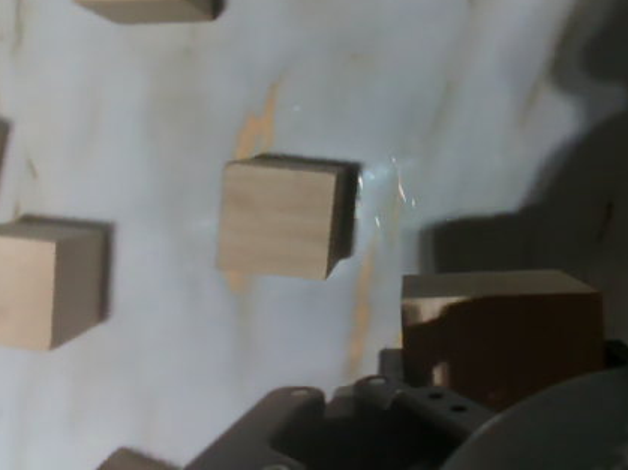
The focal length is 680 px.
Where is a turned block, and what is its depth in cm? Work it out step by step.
Position in the image: (26, 262)
Opposite edges: (26, 349), (31, 222)
Size in the image = √((31 − 26)² + (349 − 222)²) = 127 px
Real size ≈ 6.2 cm
Distance from the camera = focal length × real size ÷ size in the image = 680 × 6.2 ÷ 127 = 33.2 cm
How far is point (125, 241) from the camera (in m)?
0.35
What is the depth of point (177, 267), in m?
0.35
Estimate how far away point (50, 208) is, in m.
0.35
